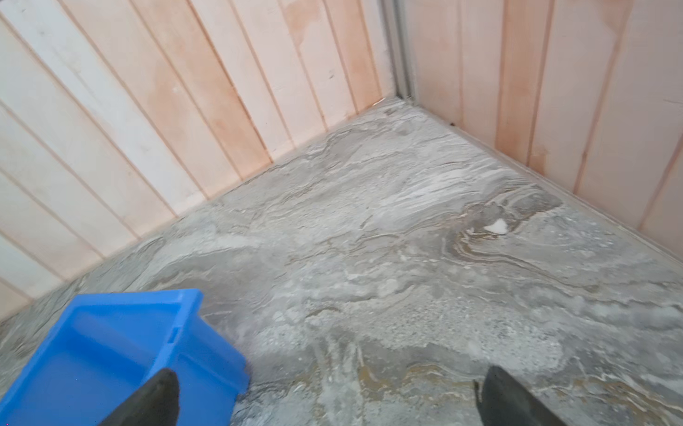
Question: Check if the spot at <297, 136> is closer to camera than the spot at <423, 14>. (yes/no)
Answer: No.

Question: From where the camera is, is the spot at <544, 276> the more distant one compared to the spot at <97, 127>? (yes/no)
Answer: No.

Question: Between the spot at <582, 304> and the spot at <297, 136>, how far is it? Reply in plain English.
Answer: As the crow flies, the spot at <297, 136> to the spot at <582, 304> is 46.0 centimetres.

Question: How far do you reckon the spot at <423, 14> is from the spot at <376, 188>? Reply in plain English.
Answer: A straight line from the spot at <423, 14> to the spot at <376, 188> would be 25.9 centimetres long.

